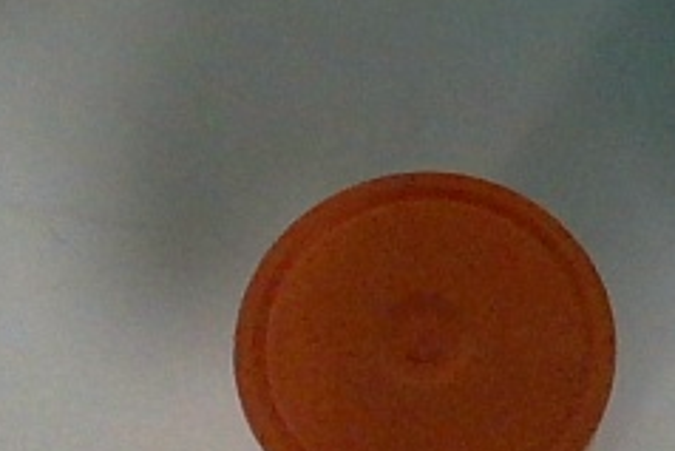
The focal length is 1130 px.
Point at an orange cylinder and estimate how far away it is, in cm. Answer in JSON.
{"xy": [424, 347], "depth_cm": 13.2}
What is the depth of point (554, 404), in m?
0.128
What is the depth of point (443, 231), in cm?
13.7
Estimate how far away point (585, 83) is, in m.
0.239
